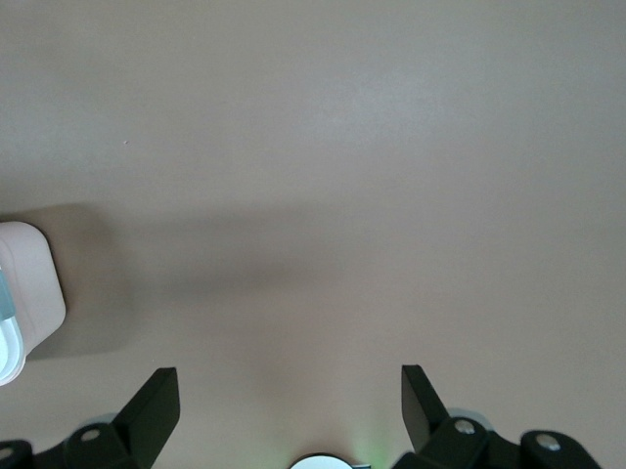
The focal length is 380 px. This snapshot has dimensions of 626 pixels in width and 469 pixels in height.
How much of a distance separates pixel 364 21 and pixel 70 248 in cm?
59.0

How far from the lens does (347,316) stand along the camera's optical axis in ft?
2.124

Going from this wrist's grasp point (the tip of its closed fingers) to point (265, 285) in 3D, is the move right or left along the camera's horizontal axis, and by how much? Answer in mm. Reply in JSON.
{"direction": "left", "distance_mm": 73}

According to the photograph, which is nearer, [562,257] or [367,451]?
[562,257]

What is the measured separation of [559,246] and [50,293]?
82.1 cm

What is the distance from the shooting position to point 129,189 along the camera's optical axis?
1.984 feet

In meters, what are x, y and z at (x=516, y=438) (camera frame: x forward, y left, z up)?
(0.697, -0.375, -0.376)

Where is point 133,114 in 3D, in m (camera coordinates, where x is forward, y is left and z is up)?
(0.579, 0.280, 0.187)

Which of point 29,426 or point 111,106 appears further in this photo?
point 29,426

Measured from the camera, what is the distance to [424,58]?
0.552 m

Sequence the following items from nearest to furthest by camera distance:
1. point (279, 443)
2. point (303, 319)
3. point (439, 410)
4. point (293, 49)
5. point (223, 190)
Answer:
point (439, 410) → point (293, 49) → point (223, 190) → point (303, 319) → point (279, 443)

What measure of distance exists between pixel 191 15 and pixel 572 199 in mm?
647

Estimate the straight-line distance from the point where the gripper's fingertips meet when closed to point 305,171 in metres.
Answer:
0.459

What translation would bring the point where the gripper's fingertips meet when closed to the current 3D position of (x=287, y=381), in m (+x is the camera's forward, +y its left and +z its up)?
(0.514, 0.040, -0.202)

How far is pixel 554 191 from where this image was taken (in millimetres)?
592

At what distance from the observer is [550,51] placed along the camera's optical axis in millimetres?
547

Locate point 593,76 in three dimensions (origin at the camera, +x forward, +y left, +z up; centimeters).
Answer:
(55.4, -41.1, 23.6)

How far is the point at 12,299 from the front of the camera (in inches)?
19.74

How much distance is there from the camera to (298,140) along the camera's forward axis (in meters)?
0.583

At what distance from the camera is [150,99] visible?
22.55 inches

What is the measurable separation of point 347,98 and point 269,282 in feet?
1.049

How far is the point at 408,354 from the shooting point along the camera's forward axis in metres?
0.662

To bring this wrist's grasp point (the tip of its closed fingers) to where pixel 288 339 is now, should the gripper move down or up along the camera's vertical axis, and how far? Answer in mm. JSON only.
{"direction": "down", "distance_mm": 121}

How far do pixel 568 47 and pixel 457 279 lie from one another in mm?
382

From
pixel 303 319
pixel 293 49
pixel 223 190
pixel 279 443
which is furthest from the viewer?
pixel 279 443

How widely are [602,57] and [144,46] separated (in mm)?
672

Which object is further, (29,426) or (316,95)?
(29,426)
